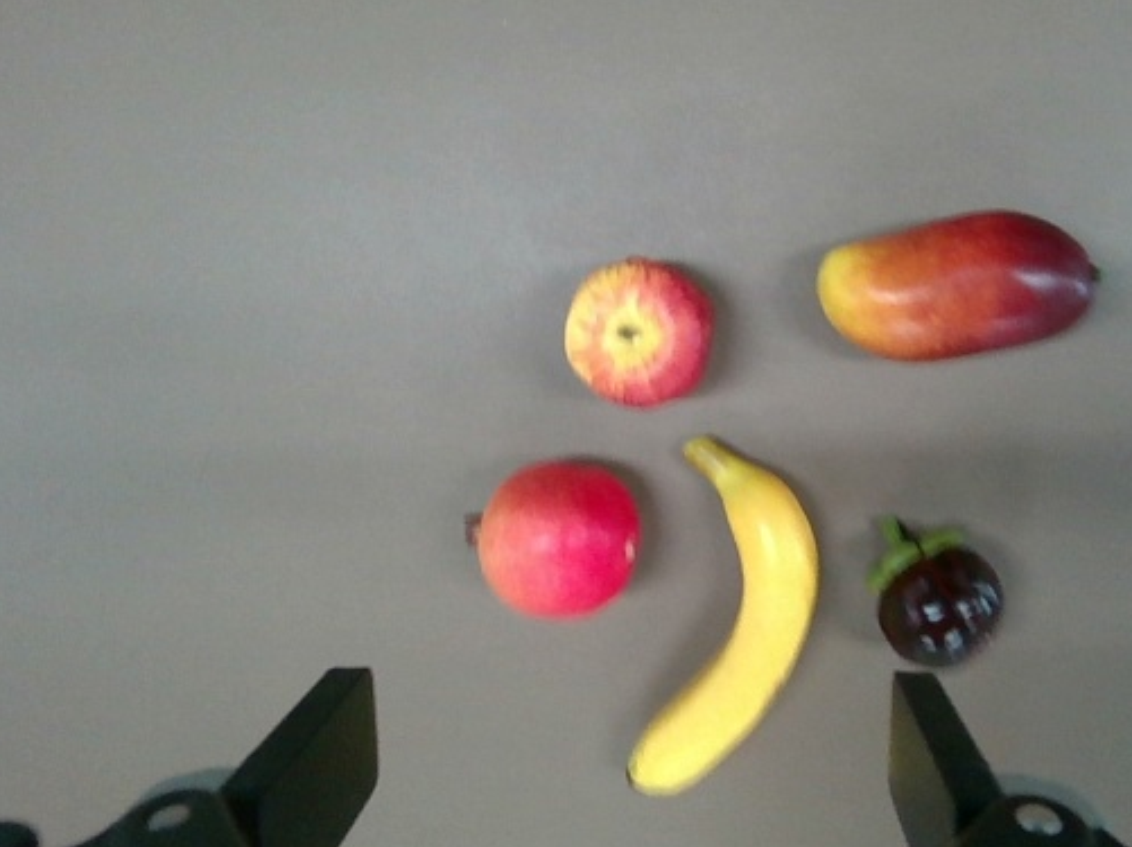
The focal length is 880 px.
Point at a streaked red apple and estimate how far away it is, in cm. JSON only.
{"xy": [640, 333], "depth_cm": 39.4}
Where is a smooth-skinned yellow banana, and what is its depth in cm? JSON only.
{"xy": [749, 629], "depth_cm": 43.6}
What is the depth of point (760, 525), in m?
0.434
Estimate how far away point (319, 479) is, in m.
0.494
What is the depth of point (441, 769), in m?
0.510
